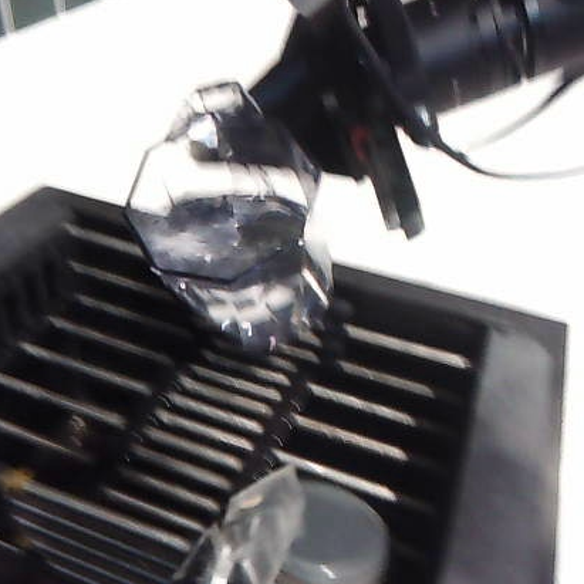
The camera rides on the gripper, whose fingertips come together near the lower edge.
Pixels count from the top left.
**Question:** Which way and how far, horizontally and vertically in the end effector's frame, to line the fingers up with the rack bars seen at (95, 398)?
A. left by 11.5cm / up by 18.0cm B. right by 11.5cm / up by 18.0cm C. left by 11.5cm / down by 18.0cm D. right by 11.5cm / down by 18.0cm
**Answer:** C

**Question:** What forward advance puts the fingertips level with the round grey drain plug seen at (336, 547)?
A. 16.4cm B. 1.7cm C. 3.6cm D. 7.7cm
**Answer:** A

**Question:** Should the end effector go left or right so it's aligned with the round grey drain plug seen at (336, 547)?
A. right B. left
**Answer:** A

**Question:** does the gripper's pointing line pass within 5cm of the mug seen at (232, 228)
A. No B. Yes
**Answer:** B

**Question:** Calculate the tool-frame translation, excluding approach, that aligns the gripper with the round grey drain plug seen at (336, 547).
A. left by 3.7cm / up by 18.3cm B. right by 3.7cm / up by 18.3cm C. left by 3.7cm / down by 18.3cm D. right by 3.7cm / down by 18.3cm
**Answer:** D

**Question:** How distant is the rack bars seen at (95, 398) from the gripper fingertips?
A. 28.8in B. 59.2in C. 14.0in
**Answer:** C

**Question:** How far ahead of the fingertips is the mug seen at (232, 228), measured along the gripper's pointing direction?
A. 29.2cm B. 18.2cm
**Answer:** B

